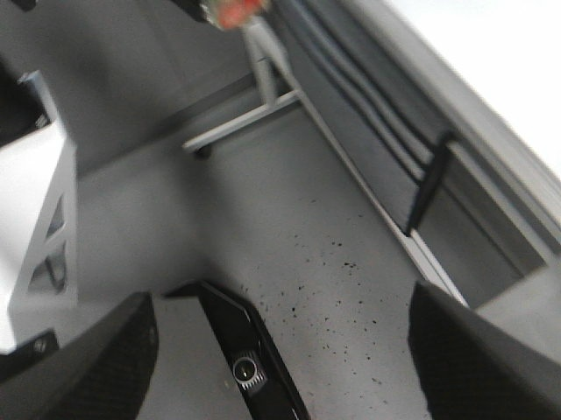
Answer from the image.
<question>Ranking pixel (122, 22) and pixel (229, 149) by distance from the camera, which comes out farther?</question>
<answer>Pixel (229, 149)</answer>
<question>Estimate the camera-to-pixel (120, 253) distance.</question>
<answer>118.3 cm</answer>
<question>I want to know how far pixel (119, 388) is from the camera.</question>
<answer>9.0 cm</answer>
